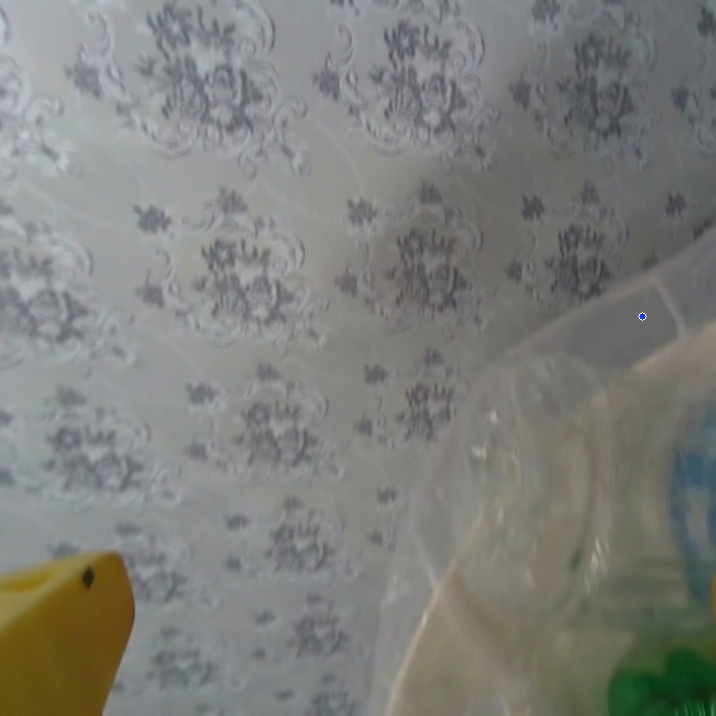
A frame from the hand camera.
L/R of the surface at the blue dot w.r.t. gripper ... Right.
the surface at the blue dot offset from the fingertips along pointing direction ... 0.09m.
